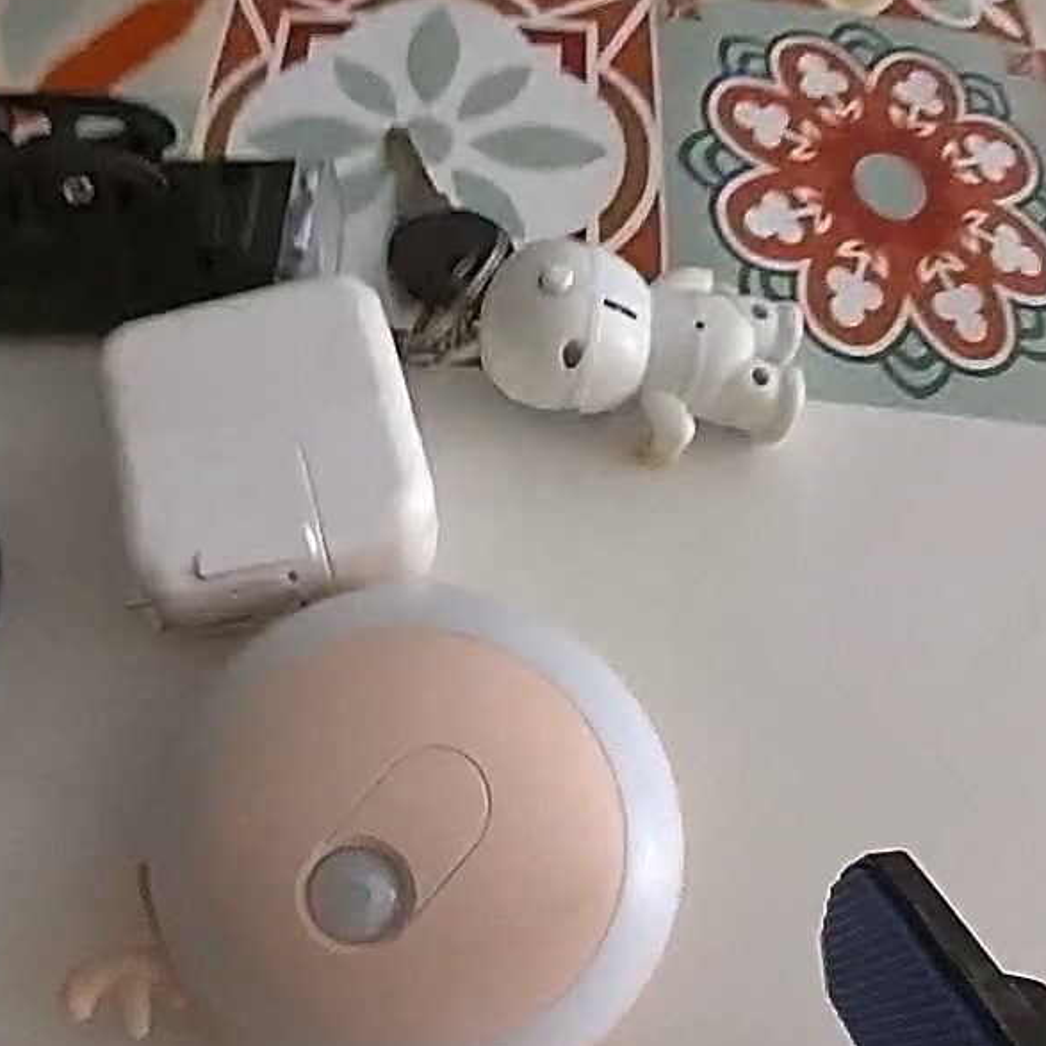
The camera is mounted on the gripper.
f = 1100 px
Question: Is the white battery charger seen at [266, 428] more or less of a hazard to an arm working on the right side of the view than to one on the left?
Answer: less

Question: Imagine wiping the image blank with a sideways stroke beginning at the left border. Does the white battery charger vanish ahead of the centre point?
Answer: yes

